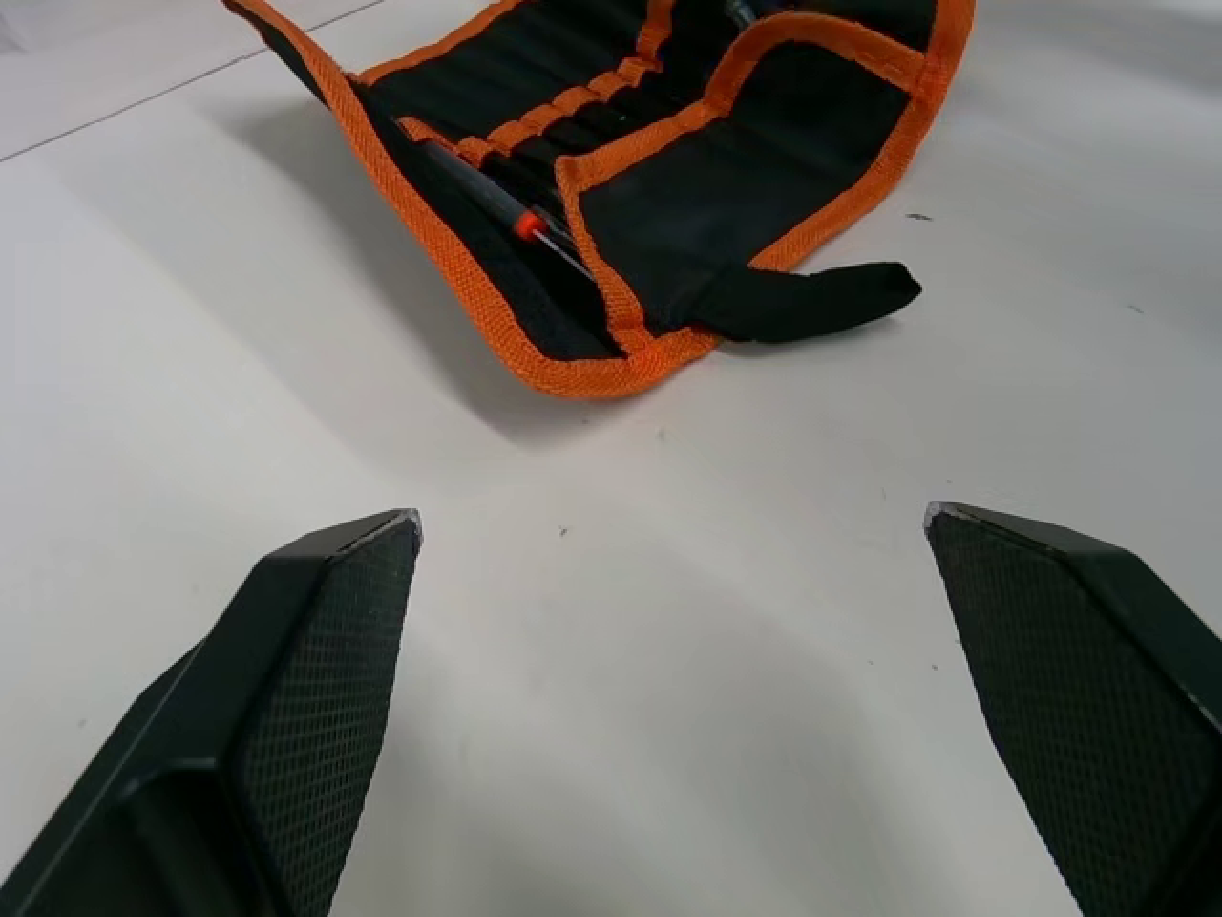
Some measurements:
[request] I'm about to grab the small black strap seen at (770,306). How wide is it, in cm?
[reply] I'd estimate 1.6 cm.
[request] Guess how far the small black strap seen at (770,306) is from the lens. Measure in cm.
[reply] Estimated at 18.6 cm.
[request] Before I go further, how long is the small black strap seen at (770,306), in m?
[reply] Roughly 0.056 m.
